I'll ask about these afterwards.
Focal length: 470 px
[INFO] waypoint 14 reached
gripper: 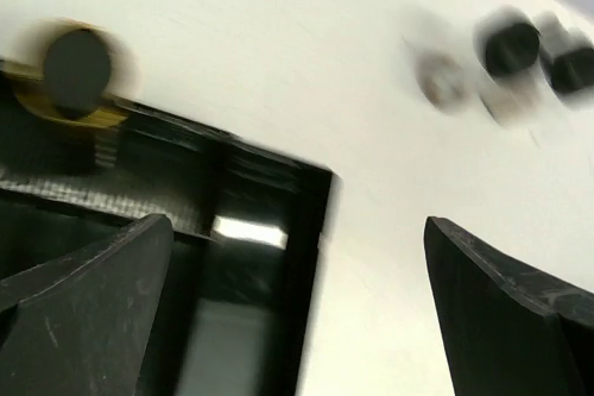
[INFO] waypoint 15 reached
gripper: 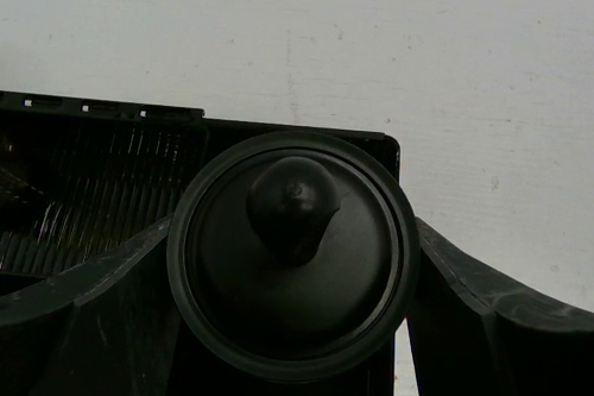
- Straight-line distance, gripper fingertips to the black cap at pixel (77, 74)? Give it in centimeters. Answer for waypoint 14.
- Roughly 12.3 centimeters.
